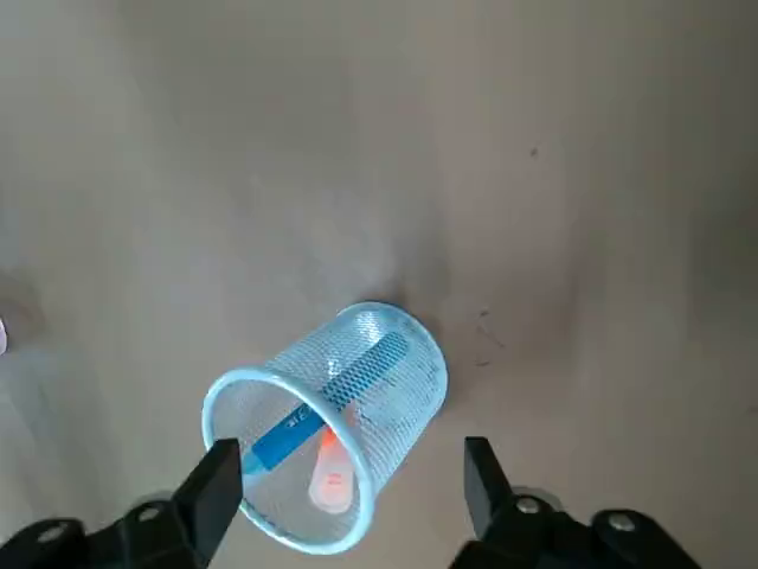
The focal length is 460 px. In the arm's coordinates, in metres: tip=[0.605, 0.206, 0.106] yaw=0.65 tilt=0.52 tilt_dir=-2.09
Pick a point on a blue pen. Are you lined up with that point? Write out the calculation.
Blue pen: at (336, 397)
Where the gripper would land: (458, 331)
Gap right in the image ≈ -0.024 m
Gap up in the image ≈ -0.002 m
Image right, in the arm's axes = (cos(yaw), sin(yaw)) = (cos(0.65), sin(0.65)) = (0.796, 0.605)
Image up, in the arm's axes = (-sin(yaw), cos(yaw)) = (-0.605, 0.796)
Move = gap right * image right + gap up * image up = -0.024 * (0.796, 0.605) + (-0.002) * (-0.605, 0.796) = (-0.018, -0.016) m
New position = tip + move = (0.605, 0.206) + (-0.018, -0.016) = (0.587, 0.190) m
Length of the move = sqrt((-0.018)^2 + (-0.016)^2) = 0.024 m
Lined up (within 0.02 m)? 0.024 >= 0.02, so no
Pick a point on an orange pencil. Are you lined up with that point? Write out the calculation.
Orange pencil: at (332, 464)
Where the gripper would land: (458, 331)
Gap right in the image ≈ -0.047 m
Gap up in the image ≈ -0.061 m
Image right, in the arm's axes = (cos(yaw), sin(yaw)) = (cos(0.65), sin(0.65)) = (0.796, 0.605)
Image up, in the arm's axes = (-sin(yaw), cos(yaw)) = (-0.605, 0.796)
Move = gap right * image right + gap up * image up = -0.047 * (0.796, 0.605) + (-0.061) * (-0.605, 0.796) = (-0.001, -0.077) m
New position = tip + move = (0.605, 0.206) + (-0.001, -0.077) = (0.604, 0.129) m
Length of the move = sqrt((-0.001)^2 + (-0.077)^2) = 0.077 m
Lined up (within 0.02 m)? 0.077 >= 0.02, so no
